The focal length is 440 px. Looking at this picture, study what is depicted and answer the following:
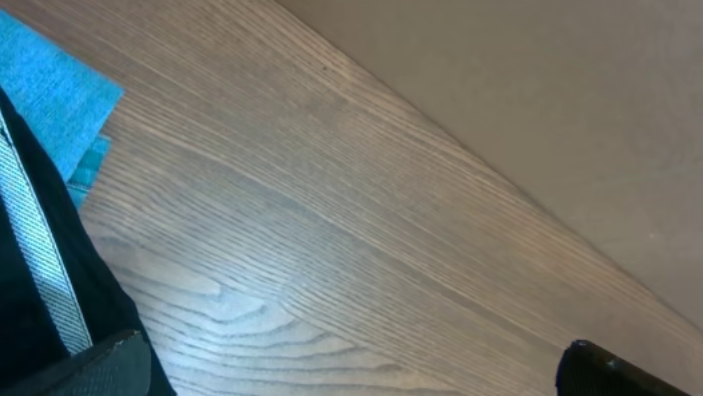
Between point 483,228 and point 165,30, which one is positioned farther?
point 483,228

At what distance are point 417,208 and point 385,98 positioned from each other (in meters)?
0.120

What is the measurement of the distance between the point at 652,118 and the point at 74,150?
457 mm

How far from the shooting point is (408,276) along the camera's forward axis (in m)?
0.430

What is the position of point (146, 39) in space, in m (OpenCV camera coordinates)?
(-0.160, -0.124, 0.341)

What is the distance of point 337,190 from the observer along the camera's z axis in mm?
407

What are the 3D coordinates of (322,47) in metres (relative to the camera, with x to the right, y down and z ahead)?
(-0.028, -0.148, 0.428)

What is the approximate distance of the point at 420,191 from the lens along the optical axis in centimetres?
46.0

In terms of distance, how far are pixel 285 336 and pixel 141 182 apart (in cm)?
16.3

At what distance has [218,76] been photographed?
0.367 meters

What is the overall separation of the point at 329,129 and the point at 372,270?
140 millimetres

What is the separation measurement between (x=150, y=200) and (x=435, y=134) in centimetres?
30.3

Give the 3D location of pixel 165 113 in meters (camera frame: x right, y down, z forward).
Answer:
(-0.144, -0.066, 0.338)

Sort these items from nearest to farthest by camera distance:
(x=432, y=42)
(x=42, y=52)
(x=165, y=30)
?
1. (x=42, y=52)
2. (x=165, y=30)
3. (x=432, y=42)

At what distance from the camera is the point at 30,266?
0.754ft

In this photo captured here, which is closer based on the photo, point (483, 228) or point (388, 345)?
point (388, 345)

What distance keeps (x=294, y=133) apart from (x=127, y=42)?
0.485ft

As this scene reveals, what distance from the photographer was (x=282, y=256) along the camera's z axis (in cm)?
36.5

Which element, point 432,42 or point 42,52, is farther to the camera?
point 432,42

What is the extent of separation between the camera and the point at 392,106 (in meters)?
0.462

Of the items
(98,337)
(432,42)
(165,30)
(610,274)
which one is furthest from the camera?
(610,274)

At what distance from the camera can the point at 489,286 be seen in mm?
487

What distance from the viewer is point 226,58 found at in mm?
374
